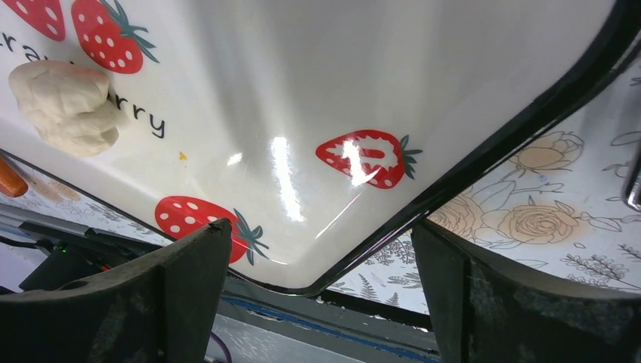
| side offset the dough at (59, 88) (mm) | left by 111 |
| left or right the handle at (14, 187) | left |
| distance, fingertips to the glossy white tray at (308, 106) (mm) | 54 |
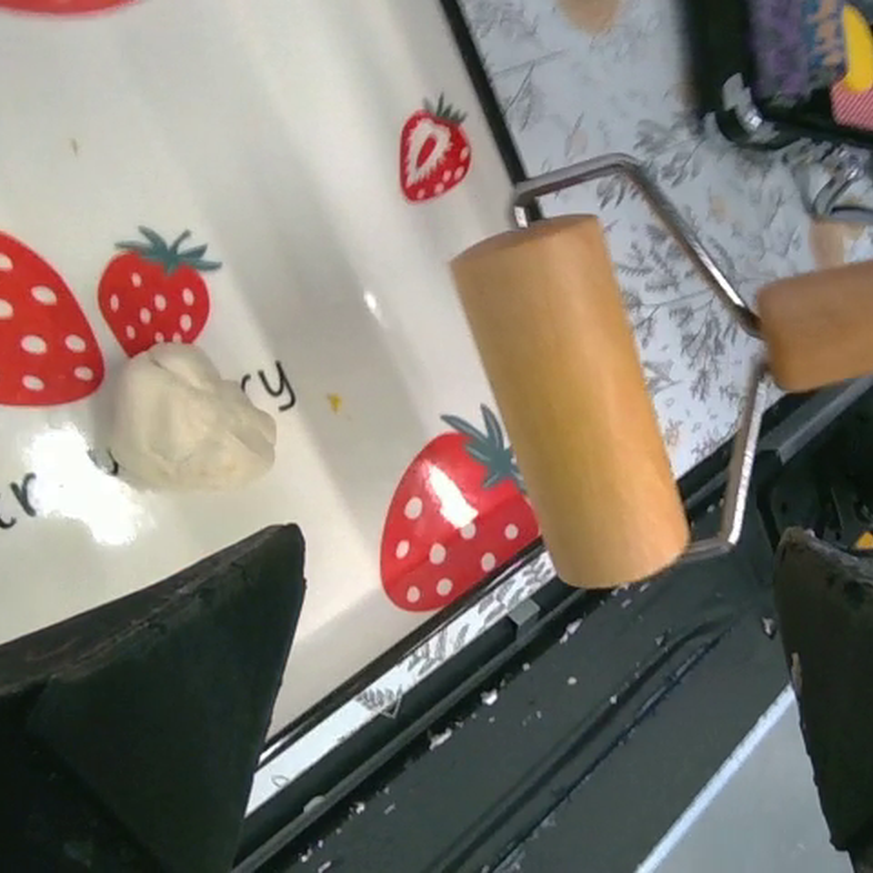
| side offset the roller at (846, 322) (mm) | right by 74 |
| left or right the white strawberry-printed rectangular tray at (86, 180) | left |
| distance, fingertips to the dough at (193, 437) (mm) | 119 |
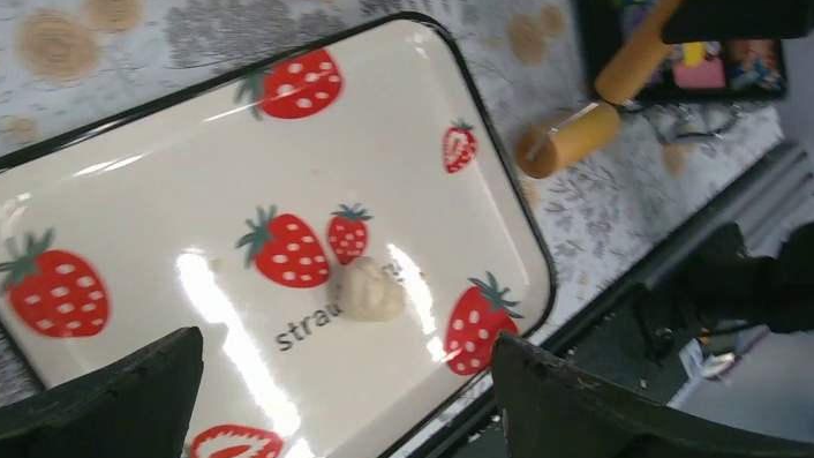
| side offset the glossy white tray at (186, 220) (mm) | left by 96 |
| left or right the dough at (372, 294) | right |
